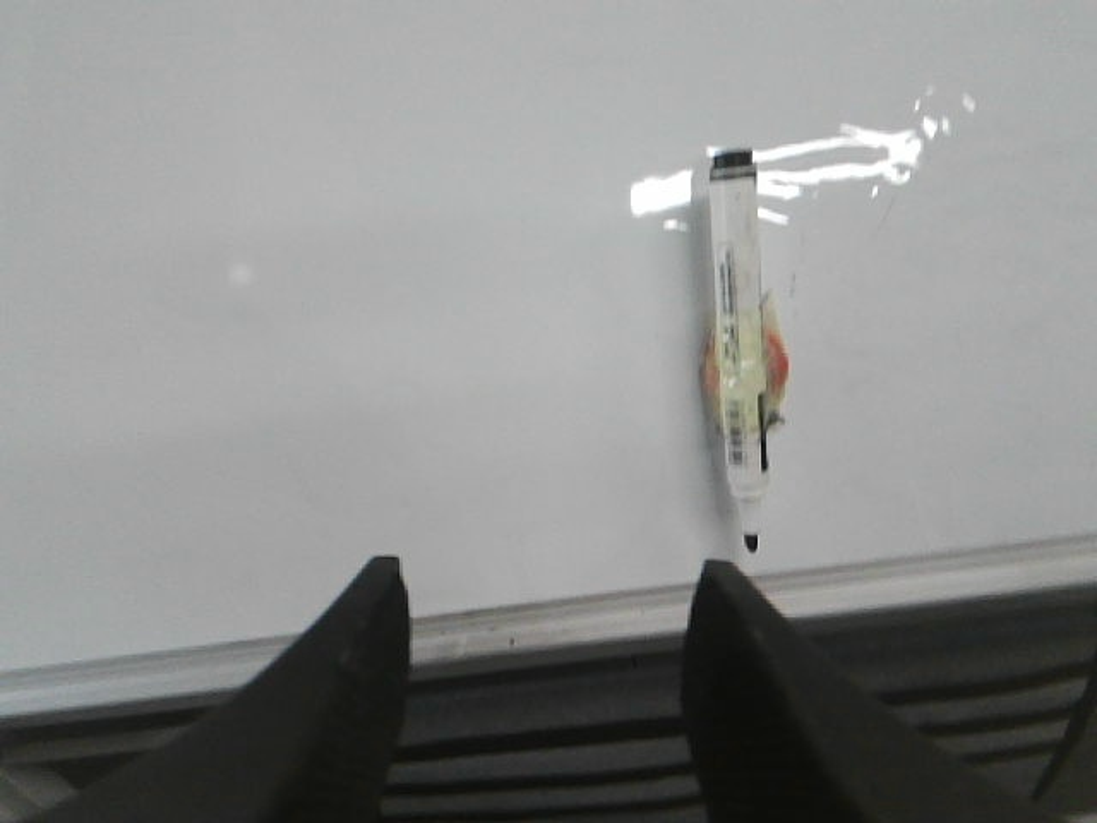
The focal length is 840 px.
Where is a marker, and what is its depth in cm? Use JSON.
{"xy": [732, 179], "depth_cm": 27.2}
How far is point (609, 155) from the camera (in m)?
0.298
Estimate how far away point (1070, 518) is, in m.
0.318
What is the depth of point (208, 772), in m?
0.067
